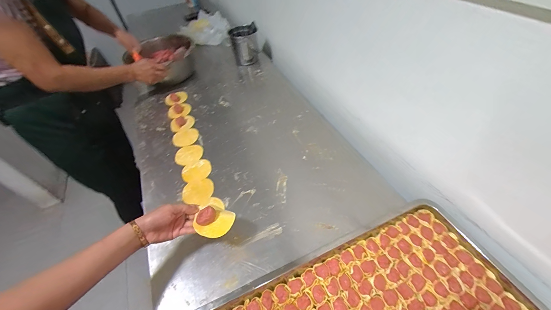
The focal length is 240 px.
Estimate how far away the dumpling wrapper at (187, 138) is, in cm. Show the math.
Endpoints: (172, 141), (199, 134)
True span: about 9.3 cm
Span in pixels = sqrt((199 - 172)^2 + (141 - 134)^2) = 28 px
Distance from the camera = focal length * true span / span in pixels = 240 * 9.3 / 28 = 79.7 cm
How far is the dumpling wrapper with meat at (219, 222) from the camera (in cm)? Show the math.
Endpoints: (223, 202), (195, 231)
True span: about 8.0 cm
Span in pixels = sqrt((223 - 195)^2 + (231 - 202)^2) = 40 px
Distance from the camera = focal length * true span / span in pixels = 240 * 8.0 / 40 = 48.0 cm
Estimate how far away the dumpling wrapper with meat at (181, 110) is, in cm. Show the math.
Endpoints: (167, 113), (191, 106)
True span: about 9.2 cm
Span in pixels = sqrt((191 - 167)^2 + (113 - 106)^2) = 25 px
Distance from the camera = focal length * true span / span in pixels = 240 * 9.2 / 25 = 88.3 cm
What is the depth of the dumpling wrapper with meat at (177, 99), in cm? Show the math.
Endpoints: (164, 101), (187, 95)
True span: about 9.2 cm
Span in pixels = sqrt((187 - 164)^2 + (101 - 95)^2) = 24 px
Distance from the camera = focal length * true span / span in pixels = 240 * 9.2 / 24 = 92.0 cm
